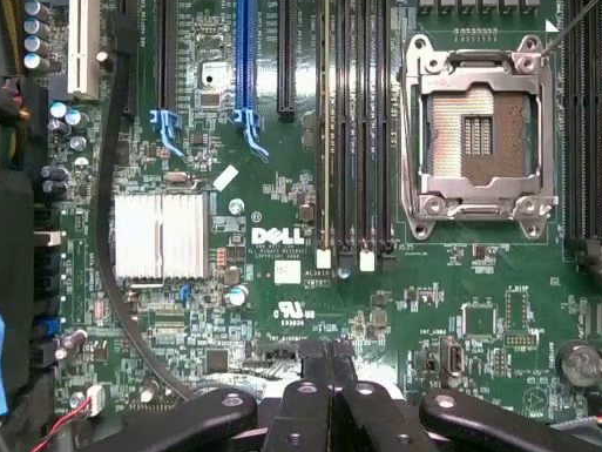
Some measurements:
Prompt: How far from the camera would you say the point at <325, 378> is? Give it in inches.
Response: roughly 4.9 in

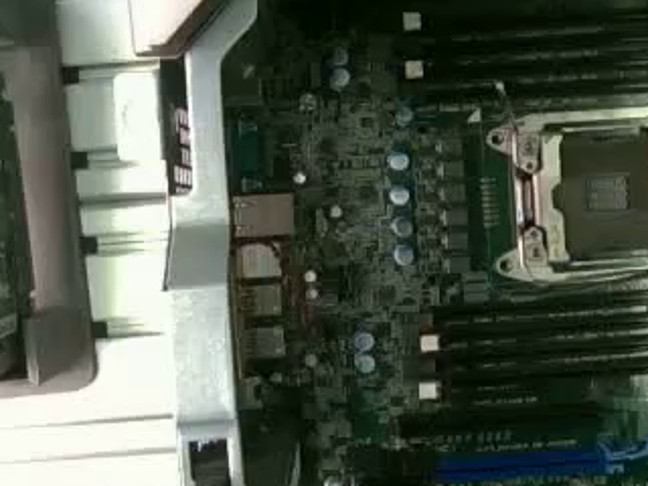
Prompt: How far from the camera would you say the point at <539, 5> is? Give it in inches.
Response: roughly 13.8 in

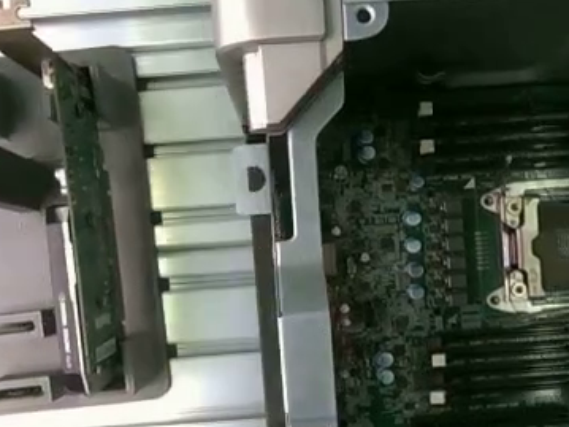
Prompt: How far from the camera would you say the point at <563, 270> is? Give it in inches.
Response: roughly 13.8 in

